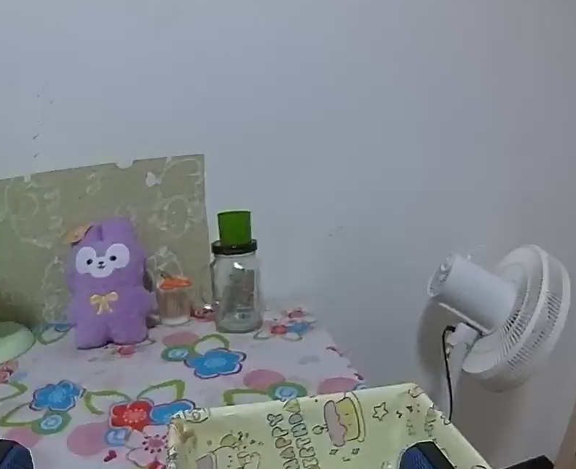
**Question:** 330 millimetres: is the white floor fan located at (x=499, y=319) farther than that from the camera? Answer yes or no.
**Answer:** yes

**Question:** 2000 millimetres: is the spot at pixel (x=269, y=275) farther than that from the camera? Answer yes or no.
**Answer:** no

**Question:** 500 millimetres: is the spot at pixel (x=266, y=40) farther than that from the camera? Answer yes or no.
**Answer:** yes

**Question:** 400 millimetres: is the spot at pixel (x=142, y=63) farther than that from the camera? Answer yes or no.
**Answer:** yes

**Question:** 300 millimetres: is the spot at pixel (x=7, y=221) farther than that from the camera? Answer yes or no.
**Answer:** yes

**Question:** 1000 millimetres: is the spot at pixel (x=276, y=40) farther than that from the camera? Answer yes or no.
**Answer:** no

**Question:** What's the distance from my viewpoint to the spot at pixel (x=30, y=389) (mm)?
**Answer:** Relative to the camera, the spot at pixel (x=30, y=389) sits at a depth of 506 millimetres.

